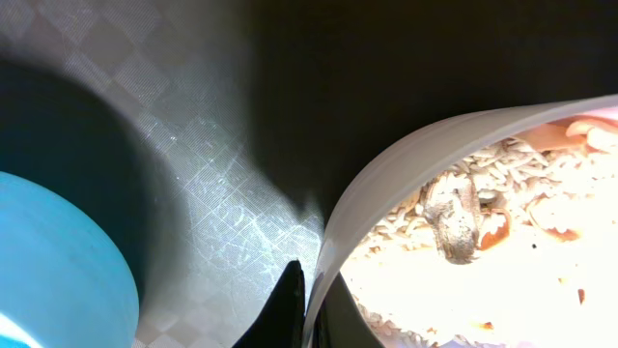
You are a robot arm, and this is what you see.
Q: What's the distance to the spot at pixel (318, 75) from the camera position?
A: 91 mm
Q: How far does the camera sit from the spot at pixel (86, 95)?
A: 95 mm
Q: Distance from the spot at pixel (413, 233) to the spot at pixel (550, 17)?
A: 73 mm
Q: Judging from the image, how far is the spot at pixel (86, 95) from the spot at pixel (318, 75)?
A: 71 mm
Q: How far from the camera would you say the spot at pixel (550, 17) is?
A: 84 mm
